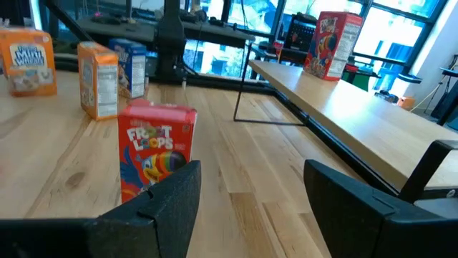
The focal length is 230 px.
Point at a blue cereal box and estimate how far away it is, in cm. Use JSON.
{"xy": [131, 50], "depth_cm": 50.3}
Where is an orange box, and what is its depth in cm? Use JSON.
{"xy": [97, 59], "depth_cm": 38.4}
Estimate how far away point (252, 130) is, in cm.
53.2
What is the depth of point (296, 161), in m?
0.449
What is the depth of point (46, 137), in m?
0.358
